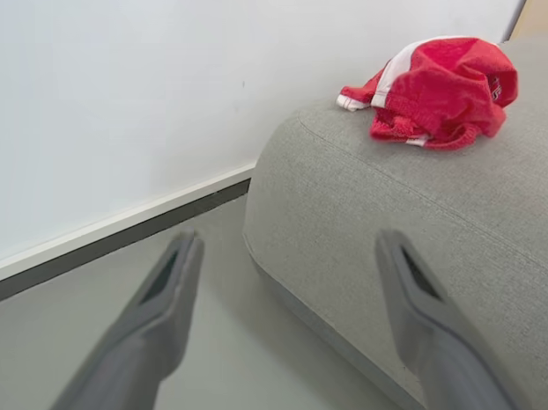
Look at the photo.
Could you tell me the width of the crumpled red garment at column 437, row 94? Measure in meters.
0.114 m

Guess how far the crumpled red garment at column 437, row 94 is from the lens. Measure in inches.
17.3 in

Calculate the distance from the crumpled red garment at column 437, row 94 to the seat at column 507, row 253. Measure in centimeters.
17.3 cm

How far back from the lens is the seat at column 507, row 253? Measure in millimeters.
400 mm

